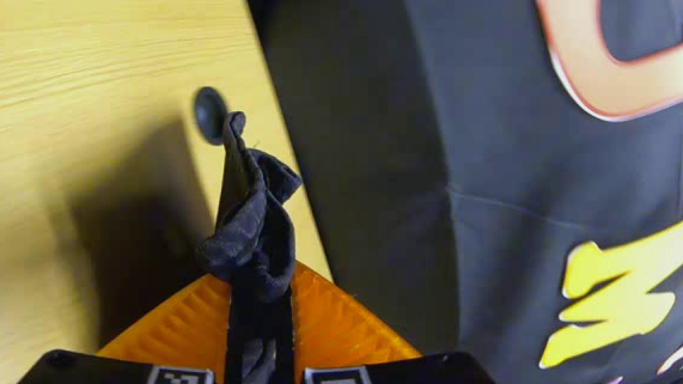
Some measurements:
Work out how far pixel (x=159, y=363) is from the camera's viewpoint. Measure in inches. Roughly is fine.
around 3 in

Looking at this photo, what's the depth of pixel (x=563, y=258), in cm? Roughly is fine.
around 45 cm

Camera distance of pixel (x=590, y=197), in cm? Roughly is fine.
around 41 cm

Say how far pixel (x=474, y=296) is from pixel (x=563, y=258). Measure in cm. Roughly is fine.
around 13 cm

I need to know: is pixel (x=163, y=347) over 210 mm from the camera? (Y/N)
N

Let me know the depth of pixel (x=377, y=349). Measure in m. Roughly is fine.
around 0.09 m

